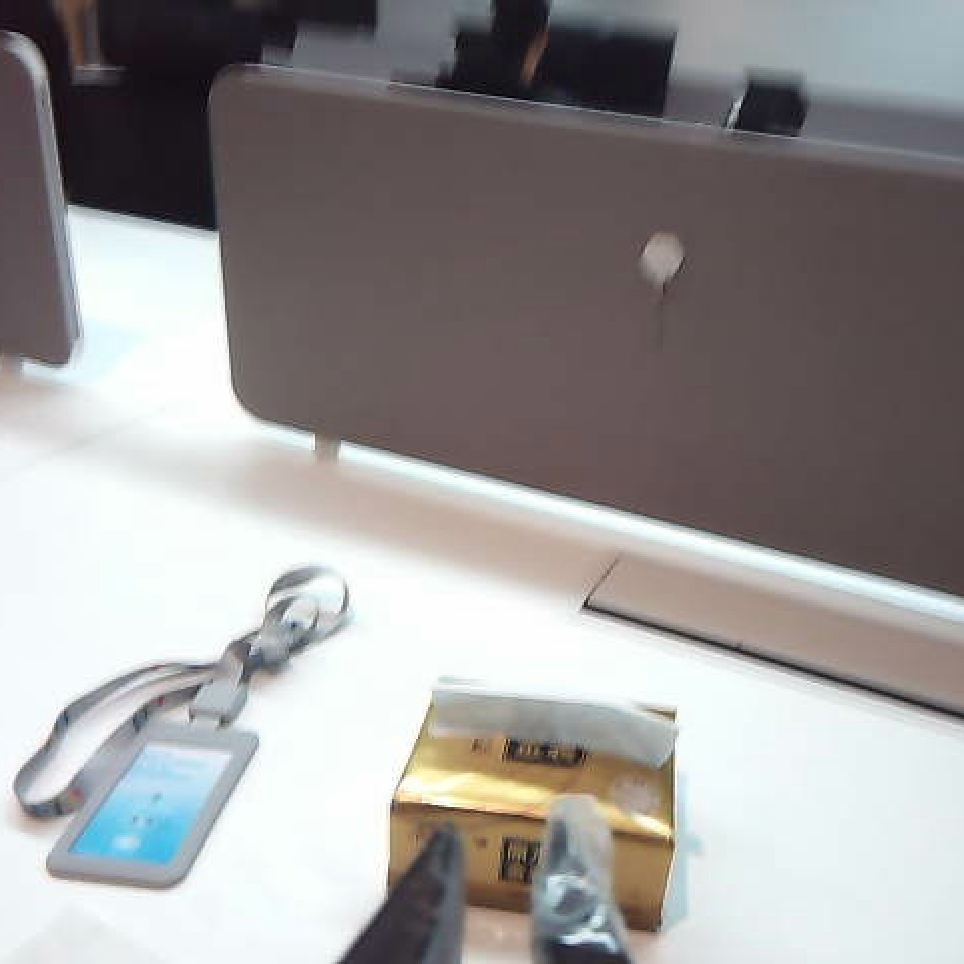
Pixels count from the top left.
Distance from the jaw tips to the tissue box located at (535, 802) along the approach axis? Answer: 22.5 centimeters
